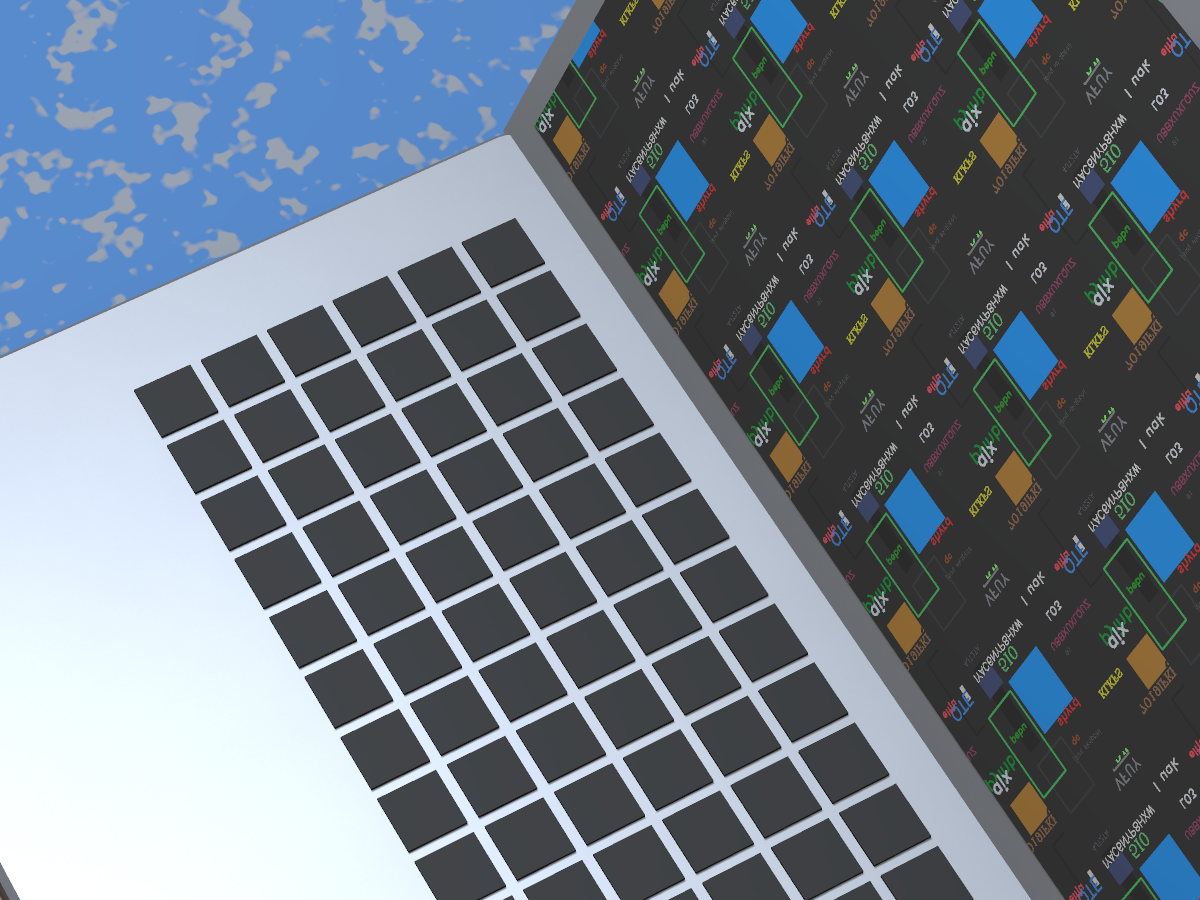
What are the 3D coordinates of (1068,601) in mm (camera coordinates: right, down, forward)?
(108, 35, 909)

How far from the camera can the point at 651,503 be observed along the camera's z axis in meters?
0.99

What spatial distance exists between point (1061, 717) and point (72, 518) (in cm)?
25.3

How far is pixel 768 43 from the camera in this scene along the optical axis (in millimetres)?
964

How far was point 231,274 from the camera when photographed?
1022mm

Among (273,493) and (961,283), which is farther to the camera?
(273,493)

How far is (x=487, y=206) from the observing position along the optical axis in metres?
1.03

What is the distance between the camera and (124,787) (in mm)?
943

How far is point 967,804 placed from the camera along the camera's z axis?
3.097 ft

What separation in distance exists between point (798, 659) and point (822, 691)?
0.01 metres

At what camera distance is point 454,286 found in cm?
102.0

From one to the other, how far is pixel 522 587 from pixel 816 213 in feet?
0.39

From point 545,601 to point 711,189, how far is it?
11.2 centimetres

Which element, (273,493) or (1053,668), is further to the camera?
(273,493)

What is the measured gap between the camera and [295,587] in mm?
972

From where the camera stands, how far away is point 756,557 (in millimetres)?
980

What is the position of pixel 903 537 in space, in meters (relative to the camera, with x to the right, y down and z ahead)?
(0.073, 0.021, 0.949)

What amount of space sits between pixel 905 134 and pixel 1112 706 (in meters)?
0.14

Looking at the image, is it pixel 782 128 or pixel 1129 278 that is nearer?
pixel 1129 278

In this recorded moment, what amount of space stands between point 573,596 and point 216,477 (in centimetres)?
9.6

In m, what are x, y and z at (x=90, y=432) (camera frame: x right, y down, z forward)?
(-0.129, -0.004, 0.996)
